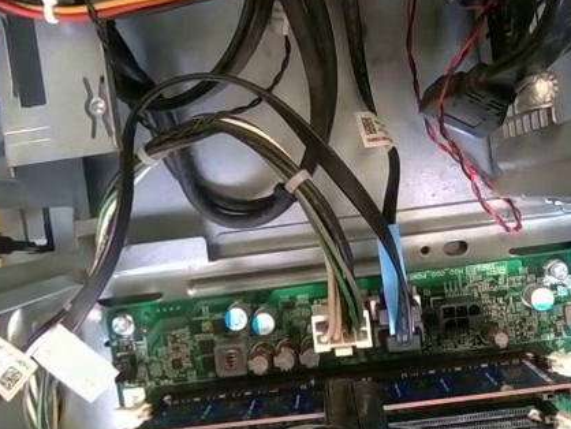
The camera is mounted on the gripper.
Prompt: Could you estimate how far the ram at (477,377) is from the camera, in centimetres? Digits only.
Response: 17.5

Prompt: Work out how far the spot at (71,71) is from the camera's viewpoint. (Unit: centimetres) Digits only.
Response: 15.4

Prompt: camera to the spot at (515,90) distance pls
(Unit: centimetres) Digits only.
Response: 13.8

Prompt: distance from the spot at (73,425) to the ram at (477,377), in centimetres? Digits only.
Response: 15.5

